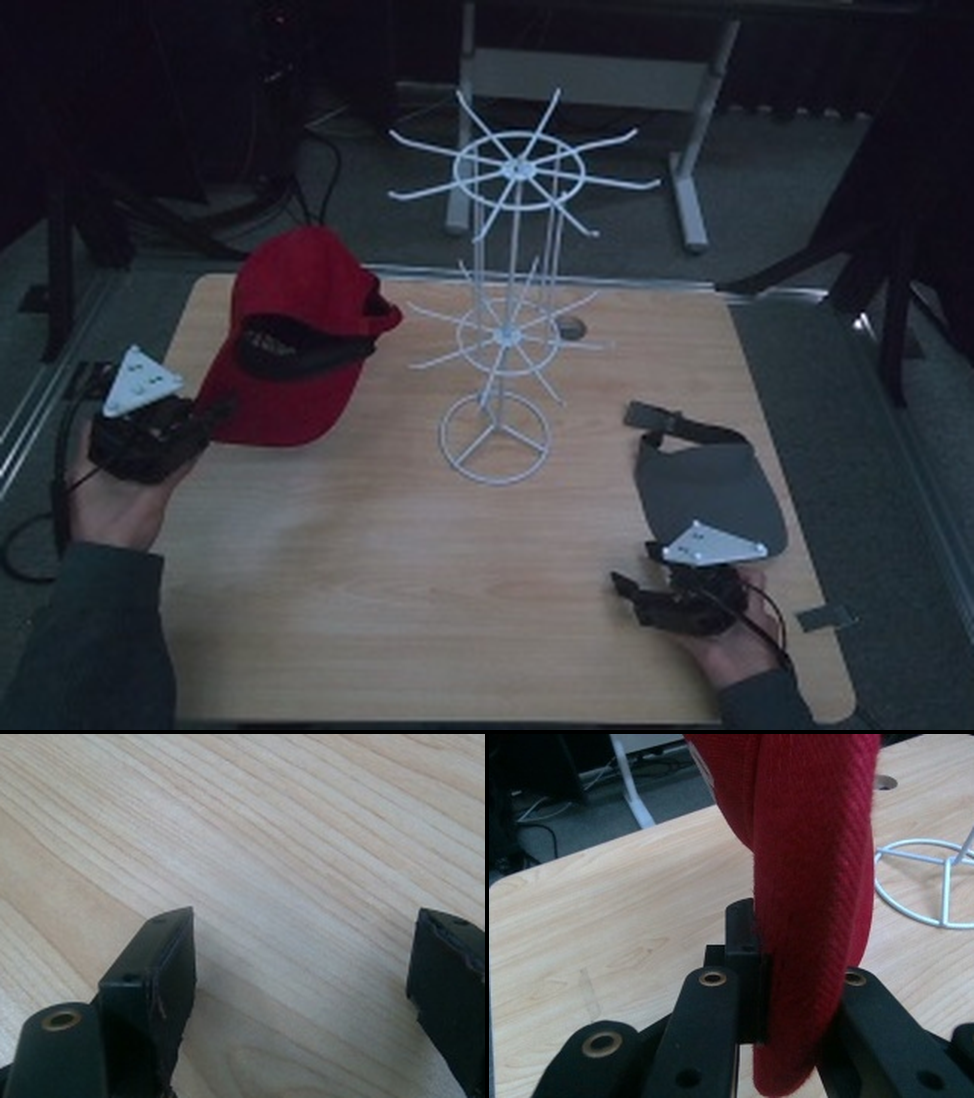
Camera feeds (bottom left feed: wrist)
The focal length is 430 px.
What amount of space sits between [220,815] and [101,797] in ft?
0.137

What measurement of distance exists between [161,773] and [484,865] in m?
0.111

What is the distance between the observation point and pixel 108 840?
0.137 m

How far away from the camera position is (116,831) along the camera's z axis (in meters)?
0.139

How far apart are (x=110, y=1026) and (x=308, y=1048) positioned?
0.170 feet

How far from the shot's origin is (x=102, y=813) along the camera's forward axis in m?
0.143

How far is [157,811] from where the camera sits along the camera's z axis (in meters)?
0.143

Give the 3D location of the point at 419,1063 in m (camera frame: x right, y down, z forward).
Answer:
(0.042, 0.035, 0.099)

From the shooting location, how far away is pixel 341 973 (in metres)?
0.111

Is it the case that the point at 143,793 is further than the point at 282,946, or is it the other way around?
the point at 143,793

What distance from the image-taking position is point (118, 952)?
11.7cm

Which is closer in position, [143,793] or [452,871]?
[452,871]

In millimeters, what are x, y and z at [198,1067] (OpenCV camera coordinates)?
(-10, 36, 101)

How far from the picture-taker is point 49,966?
0.116 m

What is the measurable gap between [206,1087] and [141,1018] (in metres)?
0.039

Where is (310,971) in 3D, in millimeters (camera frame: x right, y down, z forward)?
(18, 15, 112)

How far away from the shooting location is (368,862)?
129 millimetres

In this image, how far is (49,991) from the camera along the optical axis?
0.368ft

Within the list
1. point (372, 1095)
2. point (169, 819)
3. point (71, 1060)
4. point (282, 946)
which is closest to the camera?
point (71, 1060)

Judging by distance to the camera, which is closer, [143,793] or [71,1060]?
[71,1060]

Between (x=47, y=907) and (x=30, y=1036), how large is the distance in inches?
2.79

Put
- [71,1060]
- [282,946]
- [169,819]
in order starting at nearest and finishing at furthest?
[71,1060]
[282,946]
[169,819]
